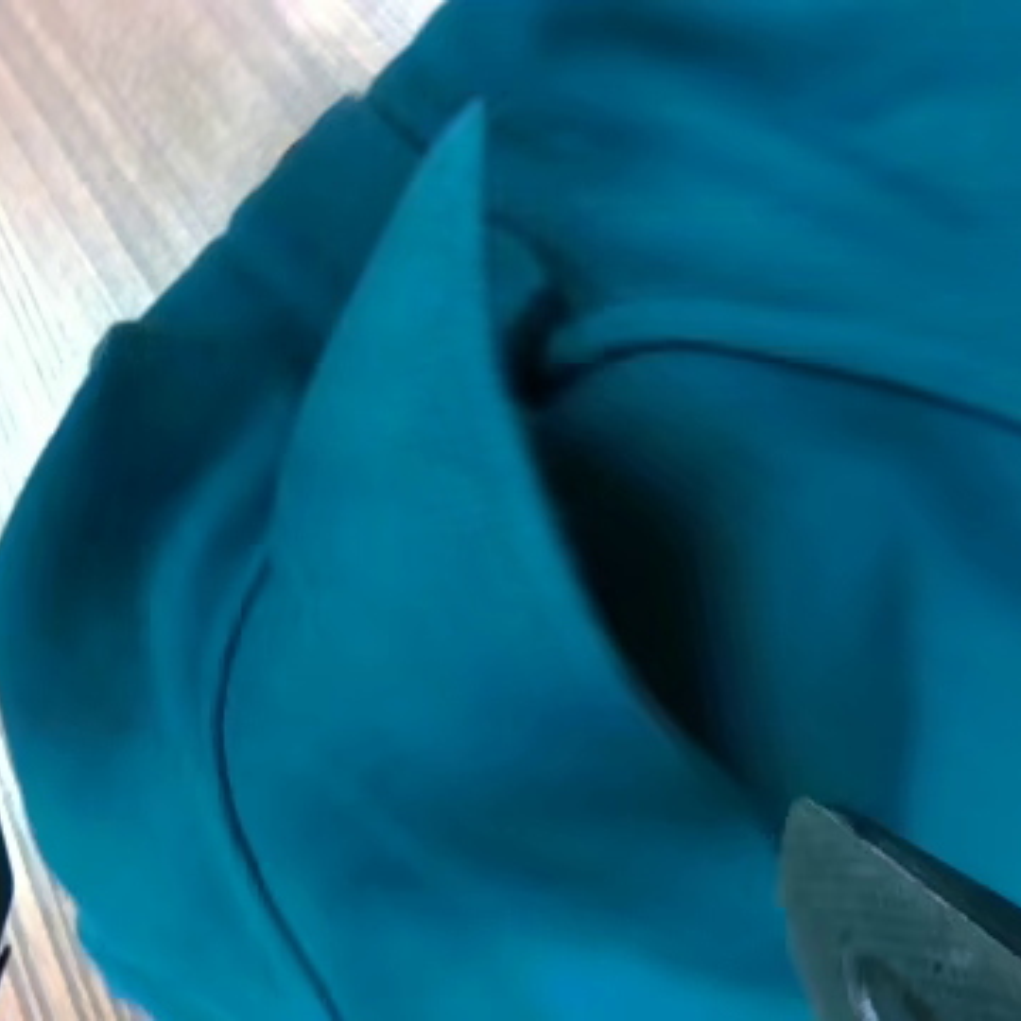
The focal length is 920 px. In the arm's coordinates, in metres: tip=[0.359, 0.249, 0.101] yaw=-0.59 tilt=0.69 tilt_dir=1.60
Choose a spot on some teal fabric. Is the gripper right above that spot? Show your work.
Teal fabric: at (690, 463)
Spot straight below the gripper: (641, 732)
Error right in the image ≈ 0.015 m
Error up in the image ≈ 0.052 m
Image right, in the arm's axes = (cos(yaw), sin(yaw)) = (cos(-0.59), sin(-0.59)) = (0.831, -0.556)
Image up, in the arm's axes = (-sin(yaw), cos(yaw)) = (0.556, 0.831)
Move = error right × image right + error up × image up = 0.015 × (0.831, -0.556) + 0.052 × (0.556, 0.831) = (0.041, 0.035) m
Goal = tip + move = (0.359, 0.249) + (0.041, 0.035) = (0.400, 0.284) m
Length of the move = √(0.041² + 0.035²) = 0.054 m
Lined up (within 0.02 m)? 0.054 ≥ 0.02, so no
